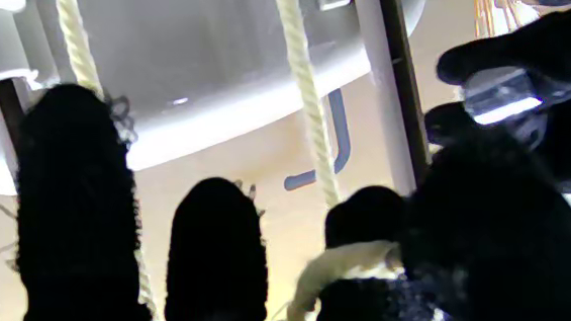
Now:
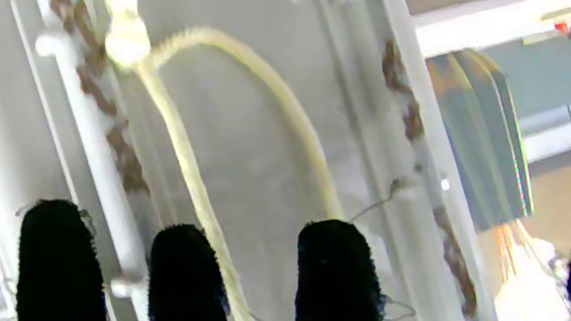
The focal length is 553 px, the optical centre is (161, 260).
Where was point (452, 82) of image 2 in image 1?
out of view
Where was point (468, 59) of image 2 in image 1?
out of view
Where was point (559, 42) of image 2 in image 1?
out of view
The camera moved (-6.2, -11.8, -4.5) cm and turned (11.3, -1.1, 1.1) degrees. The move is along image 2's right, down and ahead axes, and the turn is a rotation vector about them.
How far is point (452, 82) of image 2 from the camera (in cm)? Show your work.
Same point in image 1: out of view, so can't triangulate
Estimated depth ≈ 53.3 cm
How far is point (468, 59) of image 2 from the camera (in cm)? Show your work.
Same point in image 1: out of view, so can't triangulate
Estimated depth ≈ 54.0 cm
